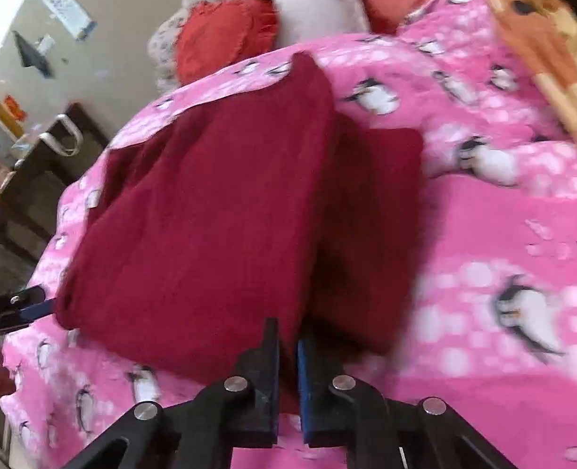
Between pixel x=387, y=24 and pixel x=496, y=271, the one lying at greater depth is pixel x=387, y=24.
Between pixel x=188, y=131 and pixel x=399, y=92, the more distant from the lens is pixel x=188, y=131.
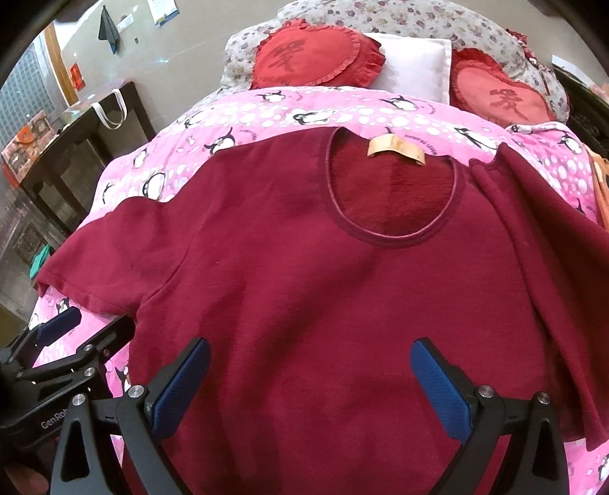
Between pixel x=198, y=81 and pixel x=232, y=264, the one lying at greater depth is pixel x=198, y=81.
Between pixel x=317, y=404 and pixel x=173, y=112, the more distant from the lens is pixel x=173, y=112.
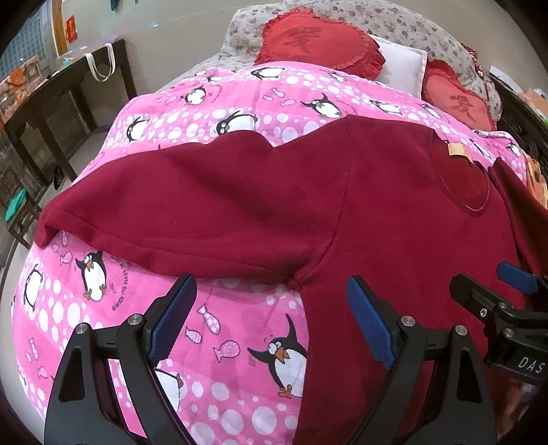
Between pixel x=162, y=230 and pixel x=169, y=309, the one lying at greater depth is pixel x=162, y=230.
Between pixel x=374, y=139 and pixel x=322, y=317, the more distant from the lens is pixel x=374, y=139.
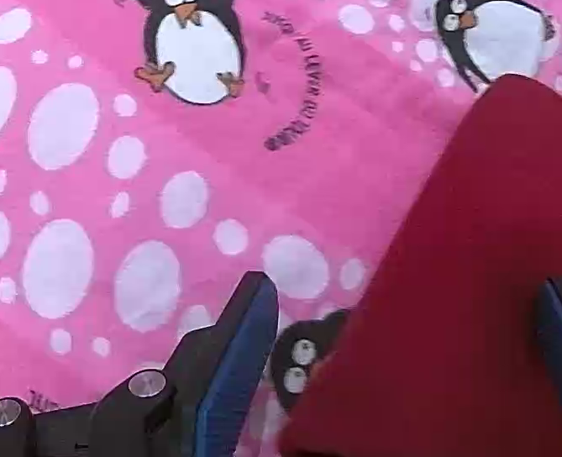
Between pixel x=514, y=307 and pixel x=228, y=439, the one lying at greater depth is pixel x=514, y=307.
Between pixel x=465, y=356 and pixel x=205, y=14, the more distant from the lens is pixel x=205, y=14.
